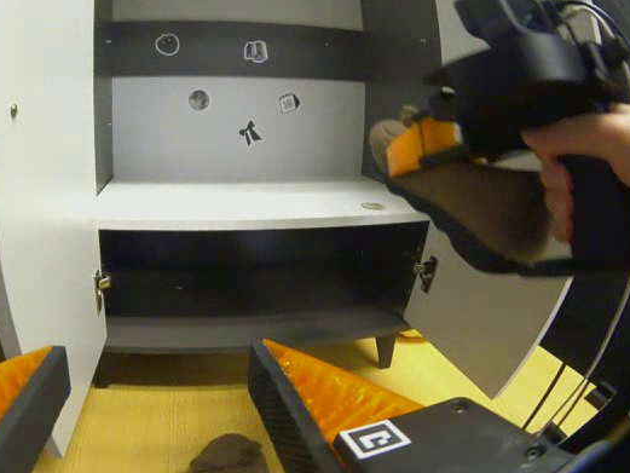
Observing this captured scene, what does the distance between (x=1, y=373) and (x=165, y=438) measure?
0.437 meters

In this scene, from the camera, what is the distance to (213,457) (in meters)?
0.407

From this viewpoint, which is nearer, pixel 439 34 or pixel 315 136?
pixel 439 34

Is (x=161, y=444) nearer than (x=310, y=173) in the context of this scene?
Yes

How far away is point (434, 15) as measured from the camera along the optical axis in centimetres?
47.4

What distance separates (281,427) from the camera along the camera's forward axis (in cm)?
11.3

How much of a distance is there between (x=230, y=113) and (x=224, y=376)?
53.2 cm

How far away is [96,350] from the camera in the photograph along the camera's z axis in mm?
400

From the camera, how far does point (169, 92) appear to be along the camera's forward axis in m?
0.617

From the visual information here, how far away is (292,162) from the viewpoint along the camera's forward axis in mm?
755

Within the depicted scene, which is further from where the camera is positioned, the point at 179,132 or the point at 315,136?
the point at 315,136

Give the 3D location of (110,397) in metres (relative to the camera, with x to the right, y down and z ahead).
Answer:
(-0.275, 0.295, 0.488)

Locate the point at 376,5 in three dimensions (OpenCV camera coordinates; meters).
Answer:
(0.163, -0.472, 0.619)

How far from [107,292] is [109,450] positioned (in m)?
0.303

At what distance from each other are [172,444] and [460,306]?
42.1 cm

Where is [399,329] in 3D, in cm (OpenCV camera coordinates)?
(14.2, 16.4, 58.5)

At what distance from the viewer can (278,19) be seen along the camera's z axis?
2.084 feet

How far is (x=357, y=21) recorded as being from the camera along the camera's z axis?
0.691m

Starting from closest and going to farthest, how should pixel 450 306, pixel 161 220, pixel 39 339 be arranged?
1. pixel 39 339
2. pixel 161 220
3. pixel 450 306

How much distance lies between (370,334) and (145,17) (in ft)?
2.360

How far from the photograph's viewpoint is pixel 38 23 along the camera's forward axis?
176 mm

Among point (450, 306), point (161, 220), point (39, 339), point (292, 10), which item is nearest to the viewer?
point (39, 339)

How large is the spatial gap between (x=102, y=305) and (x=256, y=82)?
1.706 ft
